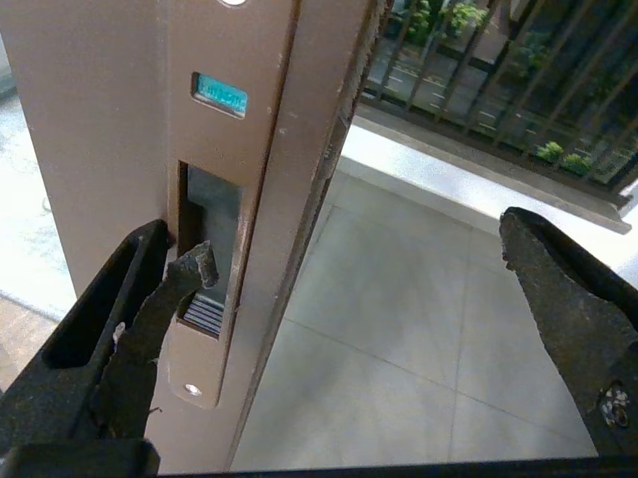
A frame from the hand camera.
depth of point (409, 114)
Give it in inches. around 67.7 in
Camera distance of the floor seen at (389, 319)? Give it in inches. around 54.6 in
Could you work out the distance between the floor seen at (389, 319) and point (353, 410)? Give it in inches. around 12.8 in
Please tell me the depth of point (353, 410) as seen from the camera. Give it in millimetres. around 1184 mm
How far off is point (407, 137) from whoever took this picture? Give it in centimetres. around 168.3 cm
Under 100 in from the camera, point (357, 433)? yep
